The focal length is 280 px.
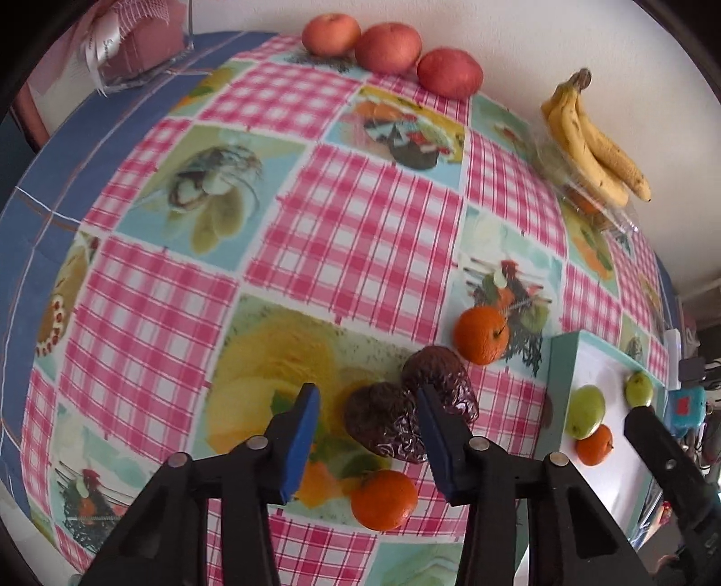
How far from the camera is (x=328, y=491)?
0.134 meters

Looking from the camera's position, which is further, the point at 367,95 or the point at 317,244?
the point at 367,95

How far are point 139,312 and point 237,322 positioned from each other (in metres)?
0.069

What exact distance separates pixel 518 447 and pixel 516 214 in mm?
194

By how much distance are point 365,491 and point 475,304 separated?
13.7cm

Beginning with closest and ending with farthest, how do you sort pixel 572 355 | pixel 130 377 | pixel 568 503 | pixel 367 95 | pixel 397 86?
pixel 568 503 → pixel 130 377 → pixel 572 355 → pixel 367 95 → pixel 397 86

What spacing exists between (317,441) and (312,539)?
0.217 ft

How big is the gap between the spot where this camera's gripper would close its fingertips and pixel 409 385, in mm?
25

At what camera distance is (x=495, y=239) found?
0.646 ft

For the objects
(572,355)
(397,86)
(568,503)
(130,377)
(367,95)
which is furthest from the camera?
(397,86)

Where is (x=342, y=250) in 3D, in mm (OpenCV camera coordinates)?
(-14, -42, 168)

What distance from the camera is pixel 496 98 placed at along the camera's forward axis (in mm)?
271

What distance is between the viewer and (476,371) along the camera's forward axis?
17.1cm

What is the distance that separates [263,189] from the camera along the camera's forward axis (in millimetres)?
164

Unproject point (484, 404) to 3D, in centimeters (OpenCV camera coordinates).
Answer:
(8.0, 5.8, 16.7)

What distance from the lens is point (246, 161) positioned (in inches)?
6.53

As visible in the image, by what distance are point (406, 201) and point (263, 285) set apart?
0.115 metres

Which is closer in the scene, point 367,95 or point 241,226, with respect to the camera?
point 241,226

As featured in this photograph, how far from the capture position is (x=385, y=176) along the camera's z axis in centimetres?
18.6

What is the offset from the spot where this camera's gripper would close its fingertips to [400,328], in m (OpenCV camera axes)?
(0.022, -0.028, 0.034)

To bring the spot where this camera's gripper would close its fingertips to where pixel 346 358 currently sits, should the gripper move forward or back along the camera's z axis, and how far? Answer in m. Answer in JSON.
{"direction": "forward", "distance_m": 0.023}

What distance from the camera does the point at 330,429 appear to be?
143 mm

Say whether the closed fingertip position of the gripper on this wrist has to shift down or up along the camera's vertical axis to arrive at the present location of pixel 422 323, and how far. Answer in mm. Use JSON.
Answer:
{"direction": "up", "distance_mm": 31}

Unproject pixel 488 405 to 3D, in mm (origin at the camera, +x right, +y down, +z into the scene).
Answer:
(83, 59, 167)

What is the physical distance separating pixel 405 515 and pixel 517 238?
22.0cm

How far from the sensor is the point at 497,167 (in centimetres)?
22.0

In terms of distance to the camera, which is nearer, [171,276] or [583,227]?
[171,276]
